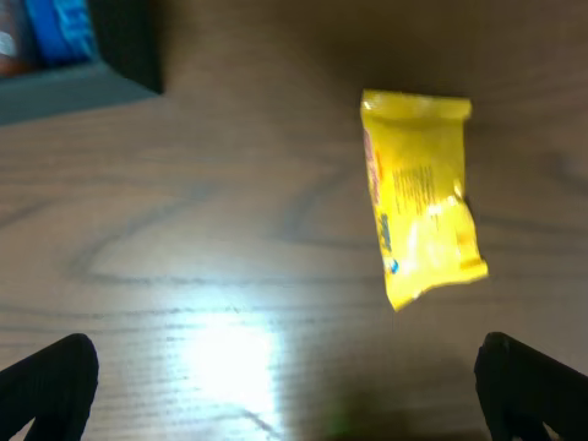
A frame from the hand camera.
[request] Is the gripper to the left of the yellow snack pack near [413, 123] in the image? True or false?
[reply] true
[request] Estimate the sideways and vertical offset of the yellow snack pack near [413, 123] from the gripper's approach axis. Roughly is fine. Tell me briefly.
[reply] Move the gripper 8 cm right and 3 cm up.
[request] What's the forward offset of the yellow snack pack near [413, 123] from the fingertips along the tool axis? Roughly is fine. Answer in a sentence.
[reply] Measured along the approach axis, the fingertips are short of the yellow snack pack near [413, 123] by 16 cm.
